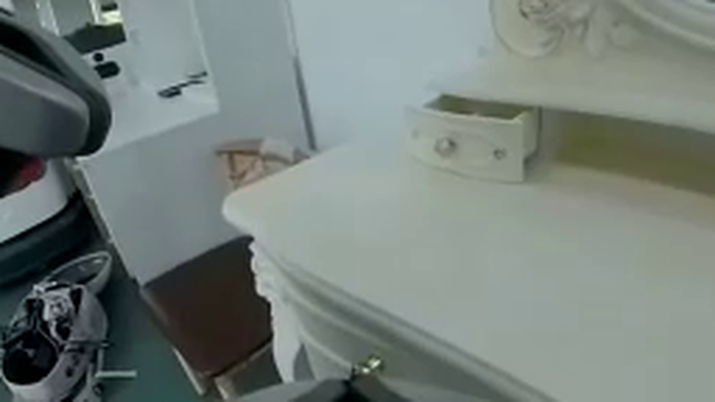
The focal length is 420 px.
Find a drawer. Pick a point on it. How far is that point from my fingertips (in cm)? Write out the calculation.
Where the fingertips would meet: at (329, 386), depth: about 10.7 cm
Drawer: at (456, 135), depth: about 52.8 cm
Ahead = object depth - fingertip depth = 52.8 - 10.7 = 42.1 cm
Right of the fingertips: about 13.6 cm
Down from the fingertips: about -12.0 cm
Total distance = sqrt(ahead^2 + right^2 + down^2) = sqrt(42.1^2 + 13.6^2 + (-12.0)^2) = 45.8 cm
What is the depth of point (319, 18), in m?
1.060
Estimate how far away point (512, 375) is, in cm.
26.9
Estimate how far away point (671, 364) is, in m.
0.242
